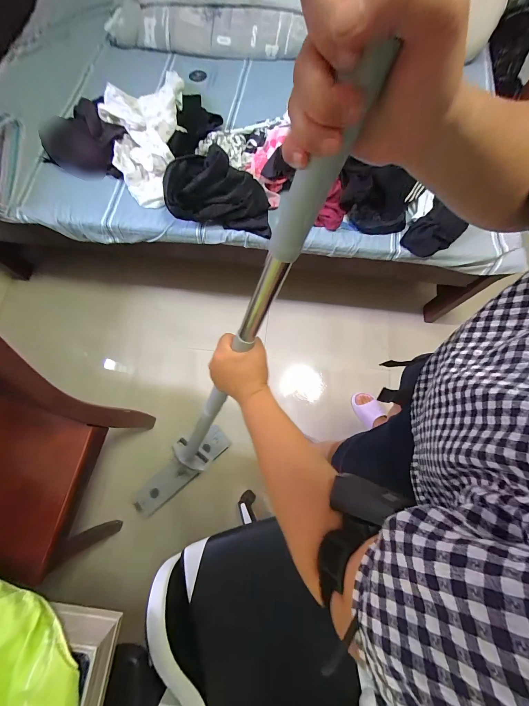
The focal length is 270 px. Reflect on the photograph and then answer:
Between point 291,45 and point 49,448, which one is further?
point 291,45

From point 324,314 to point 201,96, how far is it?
102.6cm

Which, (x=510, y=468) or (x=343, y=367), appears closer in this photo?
(x=510, y=468)

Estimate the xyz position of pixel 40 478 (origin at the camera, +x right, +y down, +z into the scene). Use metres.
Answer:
(-0.759, 0.426, 0.905)

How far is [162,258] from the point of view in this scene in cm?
108.7

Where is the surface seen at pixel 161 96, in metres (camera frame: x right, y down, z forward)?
(-0.364, -0.904, 0.942)

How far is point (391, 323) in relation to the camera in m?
1.274

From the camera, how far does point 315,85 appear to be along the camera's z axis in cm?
14.5

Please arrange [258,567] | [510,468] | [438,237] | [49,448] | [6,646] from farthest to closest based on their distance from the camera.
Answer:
[49,448] → [438,237] → [258,567] → [6,646] → [510,468]

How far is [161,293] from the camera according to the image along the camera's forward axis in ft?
4.441

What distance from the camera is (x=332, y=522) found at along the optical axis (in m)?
0.245

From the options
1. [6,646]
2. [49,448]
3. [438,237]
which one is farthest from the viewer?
[49,448]

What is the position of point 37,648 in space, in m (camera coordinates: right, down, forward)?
(-0.314, 0.410, 0.370)

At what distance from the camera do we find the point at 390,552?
14.5 cm

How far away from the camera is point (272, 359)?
1.247 metres

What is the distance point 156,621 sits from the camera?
0.615 metres

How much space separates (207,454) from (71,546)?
486 mm

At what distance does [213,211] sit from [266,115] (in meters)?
0.977

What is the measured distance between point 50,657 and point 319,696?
635 mm

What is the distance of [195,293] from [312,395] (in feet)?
2.487

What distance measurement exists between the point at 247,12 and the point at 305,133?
1372mm

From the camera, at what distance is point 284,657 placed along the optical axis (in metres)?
0.672

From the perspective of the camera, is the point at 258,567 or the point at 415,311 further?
the point at 415,311
